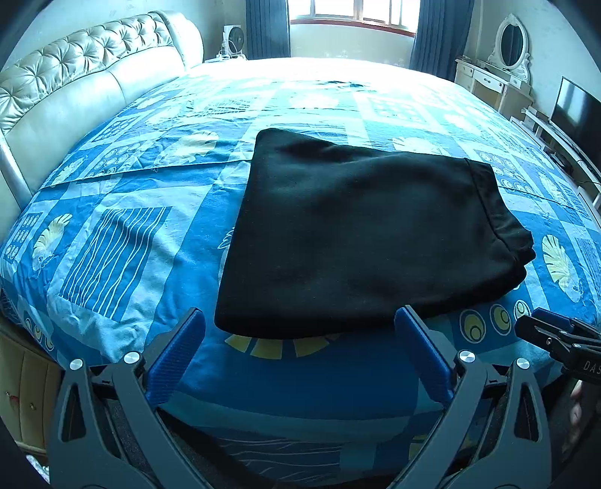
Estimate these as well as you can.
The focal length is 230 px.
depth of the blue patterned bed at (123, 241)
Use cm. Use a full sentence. The blue patterned bed at (123, 241) is at a depth of 22.5cm.
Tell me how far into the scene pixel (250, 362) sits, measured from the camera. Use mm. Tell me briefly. Pixel (250, 362) appears at a camera distance of 149mm.
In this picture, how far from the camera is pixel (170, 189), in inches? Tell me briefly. The distance from the camera to pixel (170, 189) is 11.2in.
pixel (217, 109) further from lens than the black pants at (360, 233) yes
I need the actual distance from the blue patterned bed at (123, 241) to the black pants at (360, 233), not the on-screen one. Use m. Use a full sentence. The direct distance between the blue patterned bed at (123, 241) and the black pants at (360, 233) works out to 0.270m.
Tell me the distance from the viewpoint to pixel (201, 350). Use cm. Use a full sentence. From where the picture was taken, pixel (201, 350) is about 15.4cm away.
